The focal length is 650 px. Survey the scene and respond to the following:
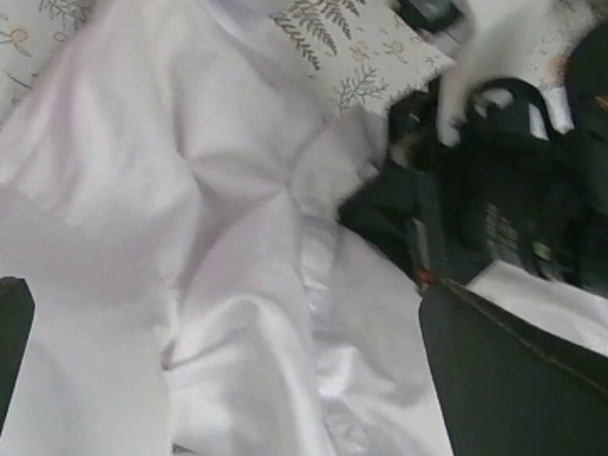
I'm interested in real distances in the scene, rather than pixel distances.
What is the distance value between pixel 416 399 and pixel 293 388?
8.8 centimetres

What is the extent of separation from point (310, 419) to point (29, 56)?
250 mm

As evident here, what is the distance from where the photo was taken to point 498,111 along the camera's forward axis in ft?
0.934

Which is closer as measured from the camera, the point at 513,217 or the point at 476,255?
the point at 513,217

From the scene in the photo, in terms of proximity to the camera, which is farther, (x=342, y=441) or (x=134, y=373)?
(x=342, y=441)

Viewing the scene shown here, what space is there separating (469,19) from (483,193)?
7.3 centimetres

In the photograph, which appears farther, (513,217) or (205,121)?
(205,121)

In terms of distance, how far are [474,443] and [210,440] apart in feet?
0.615

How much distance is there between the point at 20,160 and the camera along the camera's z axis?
306 millimetres

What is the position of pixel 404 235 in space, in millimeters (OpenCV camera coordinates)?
(52, 4, 351)

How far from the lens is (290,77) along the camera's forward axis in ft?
1.324

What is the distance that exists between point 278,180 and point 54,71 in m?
0.135

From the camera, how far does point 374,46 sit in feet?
1.476

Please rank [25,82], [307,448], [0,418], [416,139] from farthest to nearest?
[25,82]
[416,139]
[307,448]
[0,418]

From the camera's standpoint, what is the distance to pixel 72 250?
284 millimetres

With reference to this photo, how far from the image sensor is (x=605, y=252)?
0.814ft

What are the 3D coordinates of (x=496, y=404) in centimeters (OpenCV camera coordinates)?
(3.2, 3.0, 11.4)

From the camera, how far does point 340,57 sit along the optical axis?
1.431 ft

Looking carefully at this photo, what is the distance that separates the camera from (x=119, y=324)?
0.266 m

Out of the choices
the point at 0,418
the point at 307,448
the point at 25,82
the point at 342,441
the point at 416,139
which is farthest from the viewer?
the point at 25,82

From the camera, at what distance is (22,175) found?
0.993 feet

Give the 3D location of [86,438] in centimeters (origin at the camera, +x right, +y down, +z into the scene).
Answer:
(-8.8, 8.5, 25.7)
